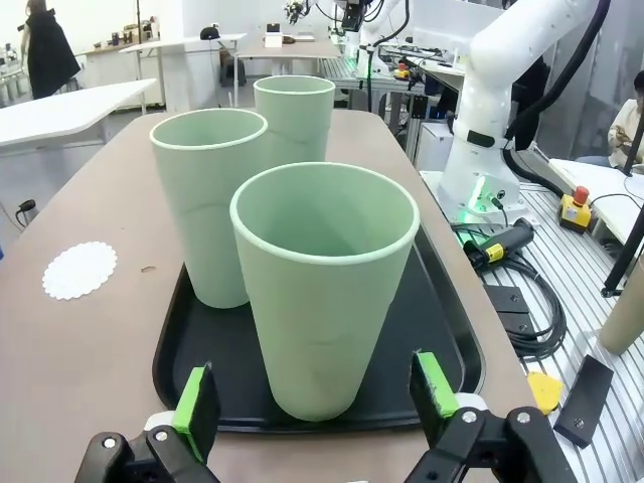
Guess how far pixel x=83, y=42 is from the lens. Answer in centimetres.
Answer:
374.8 centimetres.
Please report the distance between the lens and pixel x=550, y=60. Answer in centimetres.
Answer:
280.3 centimetres.
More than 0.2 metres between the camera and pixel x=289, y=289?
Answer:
No.
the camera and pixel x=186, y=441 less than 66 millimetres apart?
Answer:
No.
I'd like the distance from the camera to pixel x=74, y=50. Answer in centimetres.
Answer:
379.2 centimetres.
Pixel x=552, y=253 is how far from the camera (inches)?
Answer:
25.9 inches.
